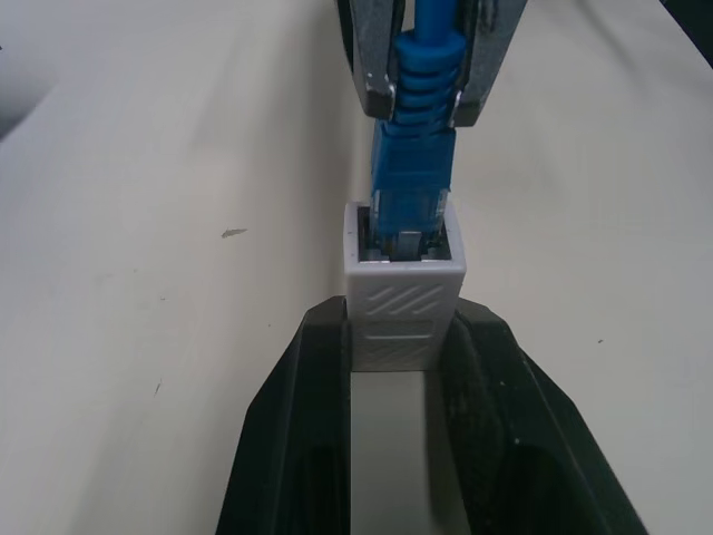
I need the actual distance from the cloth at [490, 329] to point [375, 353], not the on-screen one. I can't spot any cloth.
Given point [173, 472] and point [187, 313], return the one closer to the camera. point [173, 472]
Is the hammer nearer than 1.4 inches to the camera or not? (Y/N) This image doesn't seem to have a hammer in it.
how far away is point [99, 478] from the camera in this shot about 3.3 inches
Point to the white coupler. [402, 301]
